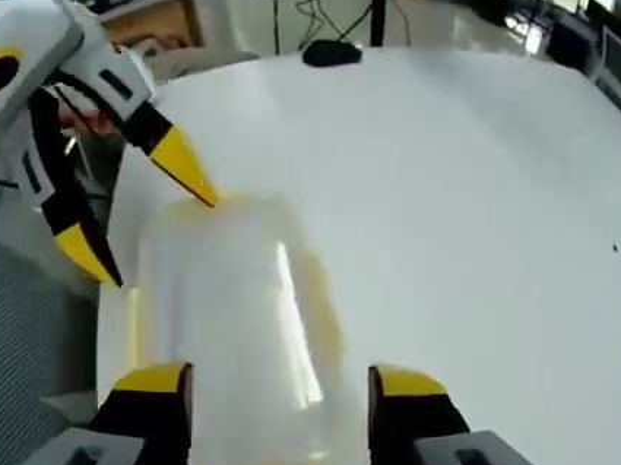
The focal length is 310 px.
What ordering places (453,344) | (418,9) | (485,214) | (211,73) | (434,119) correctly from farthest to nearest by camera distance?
(418,9)
(211,73)
(434,119)
(485,214)
(453,344)

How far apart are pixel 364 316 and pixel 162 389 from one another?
0.174 m

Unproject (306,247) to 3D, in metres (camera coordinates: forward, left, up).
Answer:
(0.263, 0.004, -0.013)

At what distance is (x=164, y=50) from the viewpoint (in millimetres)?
832

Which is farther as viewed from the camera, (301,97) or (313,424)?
(301,97)

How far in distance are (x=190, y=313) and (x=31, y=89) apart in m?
0.201

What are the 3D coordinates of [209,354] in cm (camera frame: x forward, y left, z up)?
(21.1, 7.4, -9.3)

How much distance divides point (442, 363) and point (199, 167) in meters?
0.214

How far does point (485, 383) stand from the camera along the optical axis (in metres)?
0.192

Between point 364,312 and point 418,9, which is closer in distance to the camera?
point 364,312

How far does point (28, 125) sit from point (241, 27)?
2421mm

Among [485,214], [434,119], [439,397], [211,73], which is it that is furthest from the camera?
[211,73]

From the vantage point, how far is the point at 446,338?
21.6 cm

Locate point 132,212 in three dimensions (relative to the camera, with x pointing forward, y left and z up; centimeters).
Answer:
(28.9, 18.8, 2.1)

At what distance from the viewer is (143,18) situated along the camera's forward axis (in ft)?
4.194

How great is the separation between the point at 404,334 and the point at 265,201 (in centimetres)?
17.3

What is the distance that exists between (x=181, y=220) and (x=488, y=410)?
0.319 metres

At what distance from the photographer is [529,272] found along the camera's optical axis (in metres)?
0.243

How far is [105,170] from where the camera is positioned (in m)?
0.629

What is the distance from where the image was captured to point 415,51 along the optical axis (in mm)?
502

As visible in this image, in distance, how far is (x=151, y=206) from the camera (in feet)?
0.961

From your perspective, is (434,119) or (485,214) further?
(434,119)

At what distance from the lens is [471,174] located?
31.2 cm
